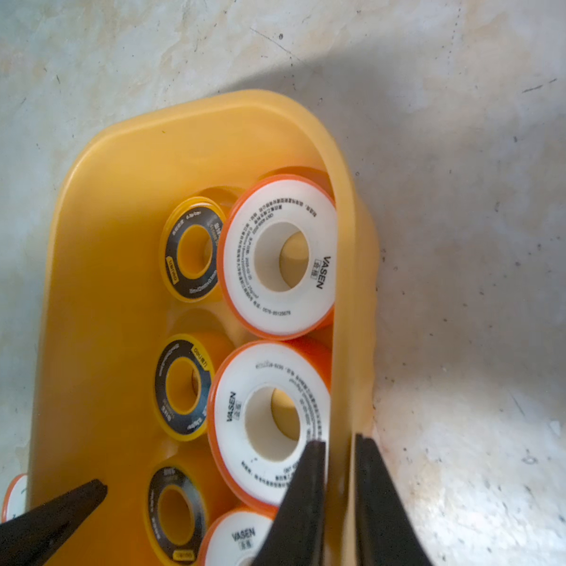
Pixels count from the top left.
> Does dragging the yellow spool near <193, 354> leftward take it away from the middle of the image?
Yes.
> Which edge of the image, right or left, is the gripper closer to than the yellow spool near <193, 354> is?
Right.
